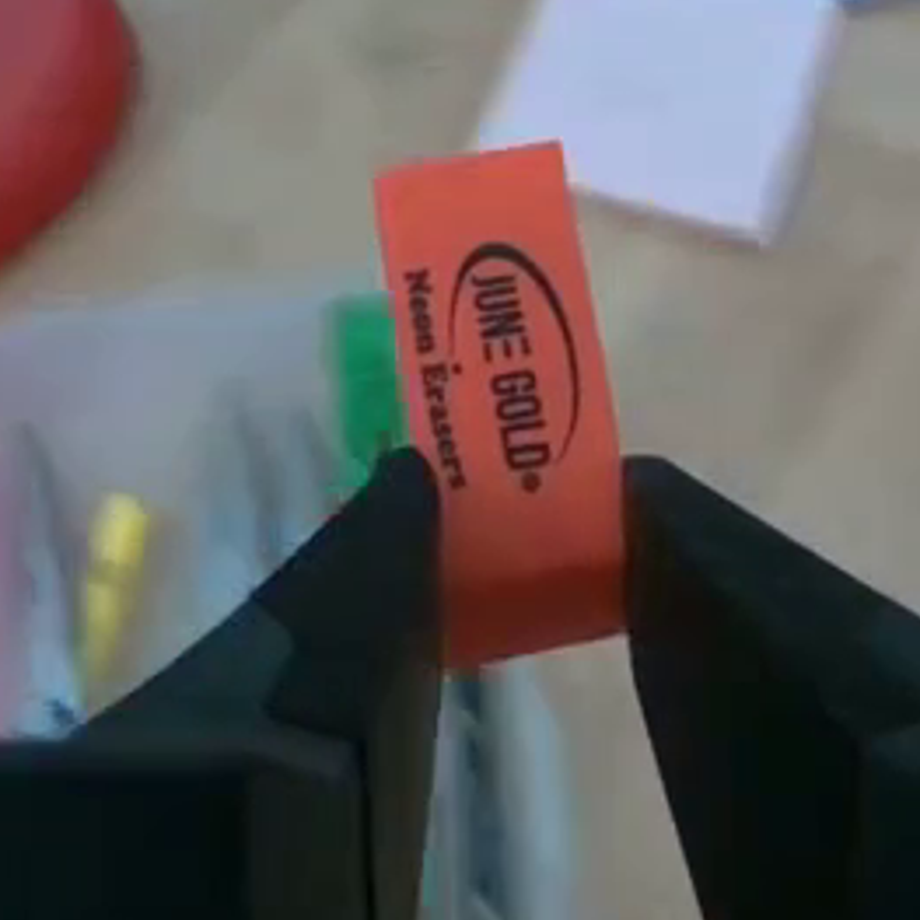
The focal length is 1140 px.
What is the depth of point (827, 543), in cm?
23.7
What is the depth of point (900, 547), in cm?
23.5
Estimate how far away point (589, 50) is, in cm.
30.3
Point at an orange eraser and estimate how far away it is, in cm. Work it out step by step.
Location: (505, 376)
Endpoints: (468, 155), (548, 645)
Size in pixels = sqrt((548 - 468)^2 + (645 - 155)^2) = 496 px
Real size ≈ 4.9 cm
Distance = focal length * real size / size in pixels = 1140 * 4.9 / 496 = 11.3 cm
